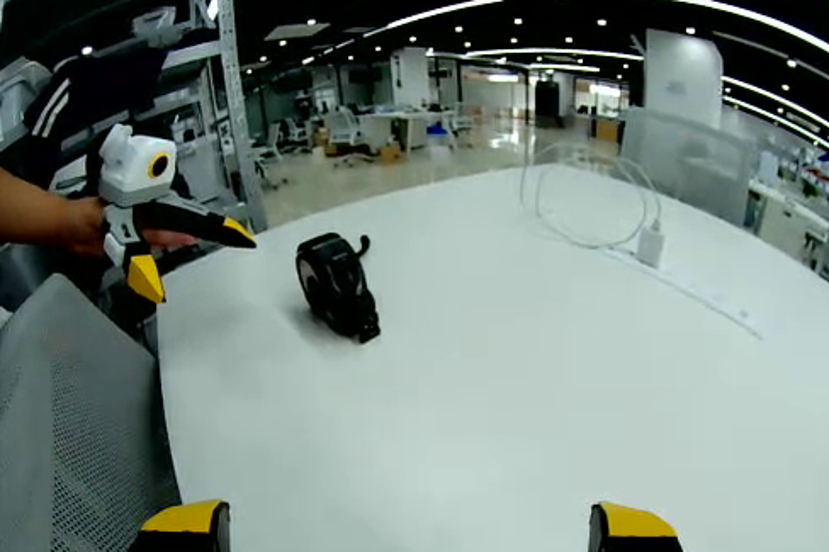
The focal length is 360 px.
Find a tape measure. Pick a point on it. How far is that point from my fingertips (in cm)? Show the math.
Where the fingertips would meet: at (421, 492), depth ≈ 12.5 cm
Tape measure: at (337, 282), depth ≈ 31.8 cm
Ahead = object depth - fingertip depth = 31.8 - 12.5 = 19.3 cm
Right of the fingertips ≈ -7.1 cm
Down from the fingertips ≈ -10.2 cm
Total distance = √(ahead² + right² + down²) = √(19.3² + (-7.1)² + (-10.2)²) = 23.0 cm
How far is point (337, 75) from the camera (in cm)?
477.1
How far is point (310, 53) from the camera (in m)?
4.533
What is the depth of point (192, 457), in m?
0.235
